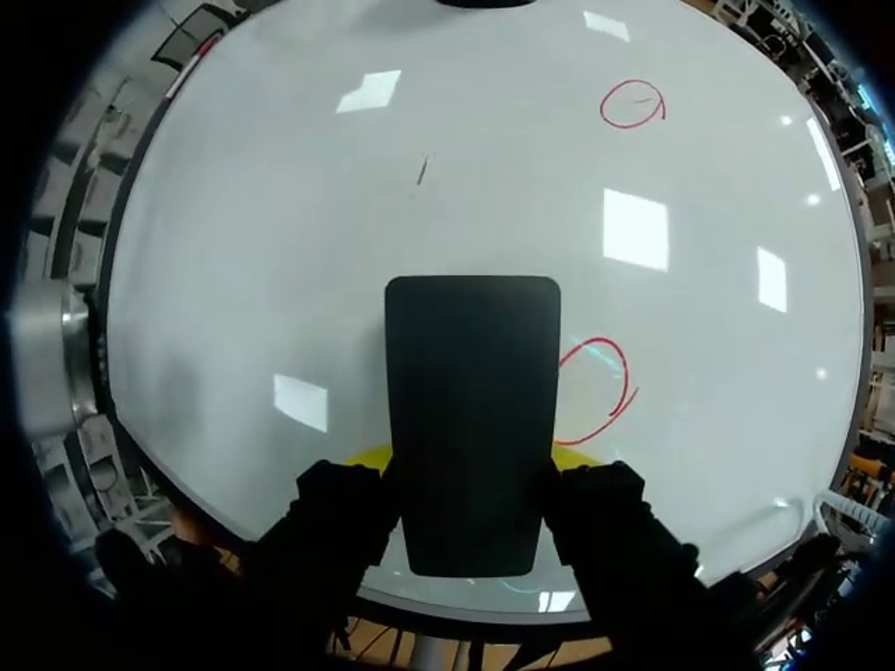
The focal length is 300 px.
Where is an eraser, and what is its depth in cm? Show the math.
Position in the image: (473, 378)
Edge pixels: (390, 427), (553, 427)
Apparent span = 553 - 390 = 163 px
Physical span ≈ 4.9 cm
Depth = focal length * physical span / apparent span = 300 * 4.9 / 163 = 9.0 cm
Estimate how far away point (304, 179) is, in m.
0.117
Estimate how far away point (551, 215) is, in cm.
10.8
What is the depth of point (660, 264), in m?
0.103
